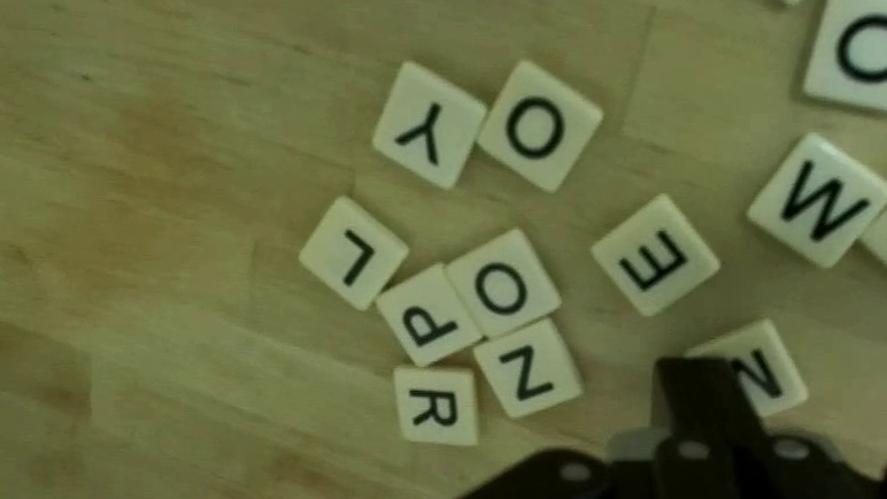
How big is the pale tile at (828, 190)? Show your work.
Real size ≈ 1.9 cm
Endpoints: (787, 244), (854, 158)
Size in the image = sqrt((854 - 787)^2 + (244 - 158)^2) = 109 px
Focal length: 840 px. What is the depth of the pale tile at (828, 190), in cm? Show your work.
Depth = focal length * real size / size in the image = 840 * 1.9 / 109 = 14.6 cm
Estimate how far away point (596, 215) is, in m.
0.17
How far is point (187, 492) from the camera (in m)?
0.23
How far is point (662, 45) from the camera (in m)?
0.15
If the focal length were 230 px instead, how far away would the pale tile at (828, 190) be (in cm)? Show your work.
Depth = focal length * real size / size in the image = 230 * 1.9 / 109 = 4.0 cm
